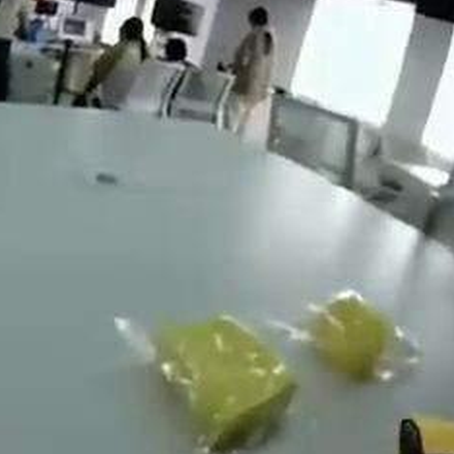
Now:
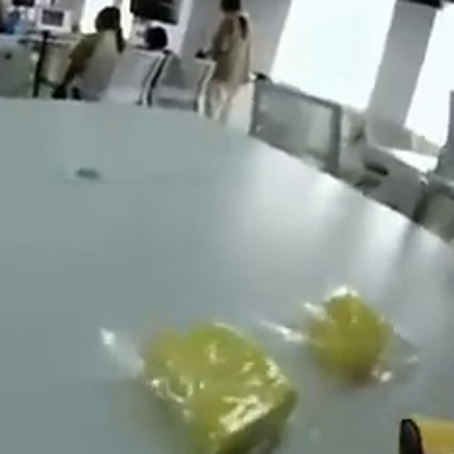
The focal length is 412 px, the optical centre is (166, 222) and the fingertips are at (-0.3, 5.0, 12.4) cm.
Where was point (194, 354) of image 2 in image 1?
[202, 341]
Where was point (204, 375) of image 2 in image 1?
[210, 360]
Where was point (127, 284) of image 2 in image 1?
[140, 281]
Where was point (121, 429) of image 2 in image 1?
[129, 416]
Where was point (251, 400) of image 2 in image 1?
[254, 386]
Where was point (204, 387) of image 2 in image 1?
[210, 370]
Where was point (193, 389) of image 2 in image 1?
[199, 372]
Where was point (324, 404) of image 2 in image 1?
[326, 398]
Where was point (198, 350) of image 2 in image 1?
[206, 338]
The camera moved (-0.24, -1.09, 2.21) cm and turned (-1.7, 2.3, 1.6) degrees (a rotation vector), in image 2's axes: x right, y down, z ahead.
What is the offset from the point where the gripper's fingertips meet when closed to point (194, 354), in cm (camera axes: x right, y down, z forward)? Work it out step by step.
In image 1: (202, 341)
Lens distortion: small
Without the rotation = (202, 341) rotated by (1.7, -2.3, -1.6) degrees = (188, 327)
Shift in y = 327 - 354 = -27 px
Pixels from centre = 327 - 222 = 105 px
Depth = (focal length * move down - pixels from centre * move ahead) / shift = (412 * (-1.09) - 105 * 2.21) / (-27) = (-449.08 - 232.05) / (-27) = -681.13 / (-27) = 25.2 cm
Right of the camera ~ 1.8 cm
Down from the camera ~ 8.4 cm
From the fingertips = (right, down, depth) - fingertips = (1.8, 8.4, 25.2) - (-0.3, 5.0, 12.4) = (2.1, 3.4, 12.8) cm
Would the fingertips close on that exact spot? no
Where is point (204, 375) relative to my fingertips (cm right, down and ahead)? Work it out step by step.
In image 1: (210, 360)
Lens distortion: small
Without the rotation = (210, 360) rotated by (1.7, -2.3, -1.6) degrees = (197, 345)
Shift in y = 345 - 375 = -30 px
Pixels from centre = 345 - 222 = 123 px
Depth = (focal length * move down - pixels from centre * move ahead) / shift = (412 * (-1.09) - 123 * 2.21) / (-30) = (-449.08 - 271.83) / (-30) = -720.91 / (-30) = 24.0 cm
Right of the camera ~ 2.3 cm
Down from the camera ~ 9.4 cm
From the fingertips = (right, down, depth) - fingertips = (2.3, 9.4, 24.0) - (-0.3, 5.0, 12.4) = (2.6, 4.4, 11.6) cm
Would the fingertips close on that exact spot? no
